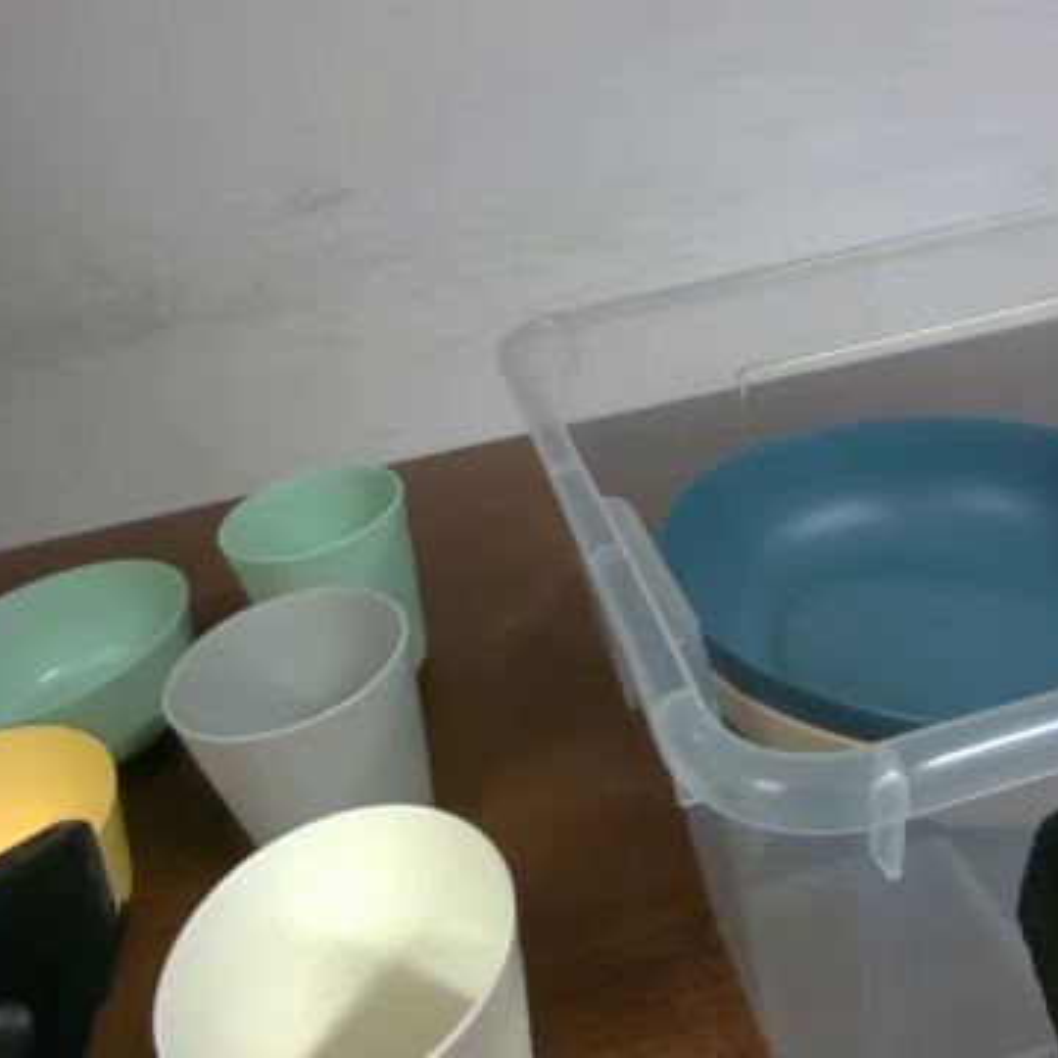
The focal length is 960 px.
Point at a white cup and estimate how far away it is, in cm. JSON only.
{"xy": [292, 692], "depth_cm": 33.2}
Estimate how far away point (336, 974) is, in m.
0.246
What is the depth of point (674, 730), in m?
0.174
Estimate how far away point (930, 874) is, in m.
0.179
